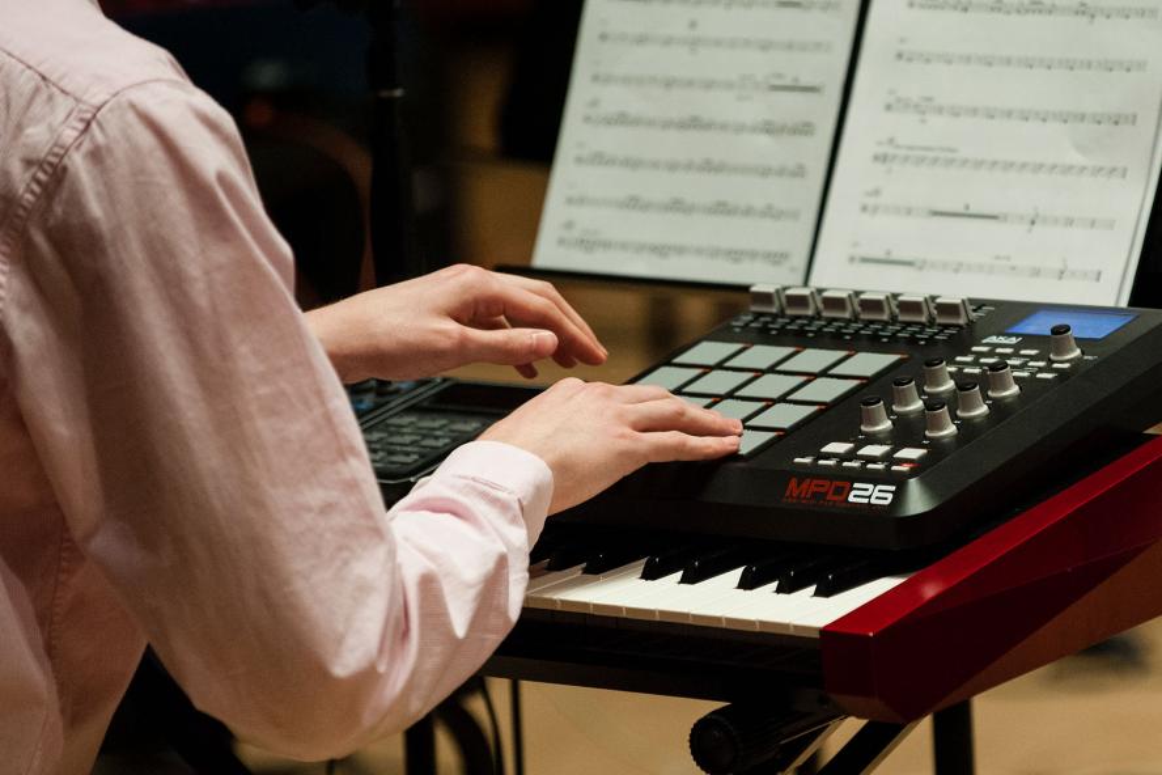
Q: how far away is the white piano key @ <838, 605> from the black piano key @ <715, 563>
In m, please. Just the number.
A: 0.12
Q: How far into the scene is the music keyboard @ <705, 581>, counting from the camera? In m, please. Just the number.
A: 1.74
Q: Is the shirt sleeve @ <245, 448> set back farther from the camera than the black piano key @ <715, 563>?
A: no
